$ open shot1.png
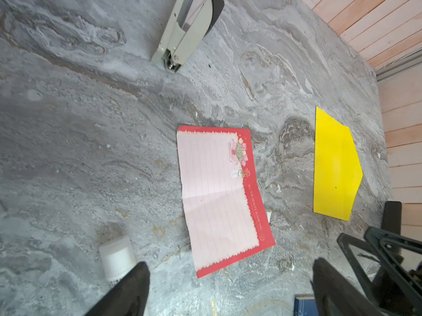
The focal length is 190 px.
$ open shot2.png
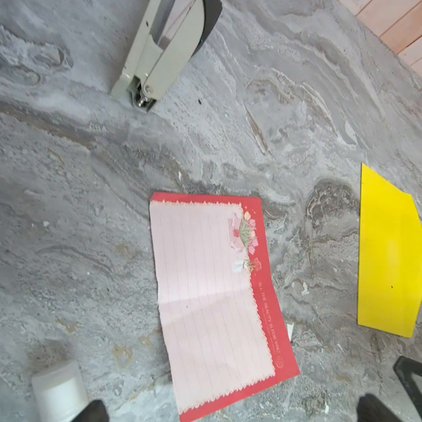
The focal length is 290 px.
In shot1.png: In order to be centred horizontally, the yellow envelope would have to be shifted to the left.
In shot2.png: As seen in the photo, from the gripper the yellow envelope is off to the right.
